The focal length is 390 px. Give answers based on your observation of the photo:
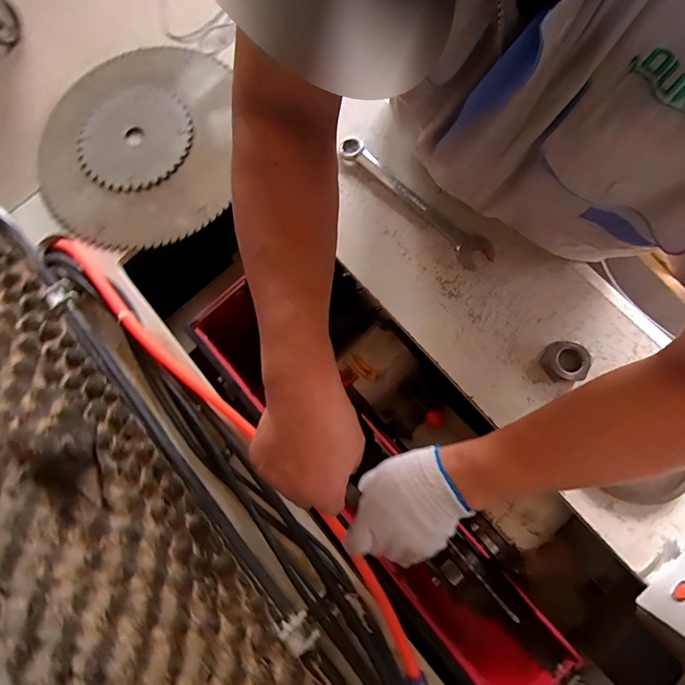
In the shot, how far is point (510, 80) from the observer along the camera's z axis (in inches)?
8.84

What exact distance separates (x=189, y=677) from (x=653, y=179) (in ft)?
1.811

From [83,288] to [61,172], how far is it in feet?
0.612

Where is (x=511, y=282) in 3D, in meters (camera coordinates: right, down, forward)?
(0.213, -0.076, 0.489)

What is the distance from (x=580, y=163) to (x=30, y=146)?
8.861 feet

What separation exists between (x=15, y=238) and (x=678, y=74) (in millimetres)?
705

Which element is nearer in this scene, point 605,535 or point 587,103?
point 587,103

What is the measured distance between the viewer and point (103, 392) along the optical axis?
1.552ft

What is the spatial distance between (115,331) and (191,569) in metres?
0.312

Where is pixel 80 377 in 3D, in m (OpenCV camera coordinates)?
(-0.325, 0.044, 0.482)

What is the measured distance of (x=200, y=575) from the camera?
416mm

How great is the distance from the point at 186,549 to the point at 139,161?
52.5cm

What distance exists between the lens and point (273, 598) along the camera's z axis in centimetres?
41.8

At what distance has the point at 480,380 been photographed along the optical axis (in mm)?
468

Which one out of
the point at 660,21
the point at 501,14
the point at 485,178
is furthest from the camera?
the point at 485,178

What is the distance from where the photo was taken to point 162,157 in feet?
1.826

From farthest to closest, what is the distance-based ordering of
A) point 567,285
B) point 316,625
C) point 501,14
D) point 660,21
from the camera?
1. point 567,285
2. point 316,625
3. point 501,14
4. point 660,21

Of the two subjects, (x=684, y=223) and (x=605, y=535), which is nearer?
(x=684, y=223)

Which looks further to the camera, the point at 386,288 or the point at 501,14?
the point at 386,288

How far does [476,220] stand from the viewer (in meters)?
0.516

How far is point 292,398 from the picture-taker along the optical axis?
0.303m

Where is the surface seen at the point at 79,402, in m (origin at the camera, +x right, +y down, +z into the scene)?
(-0.311, 0.071, 0.459)

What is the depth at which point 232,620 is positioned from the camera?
406 mm
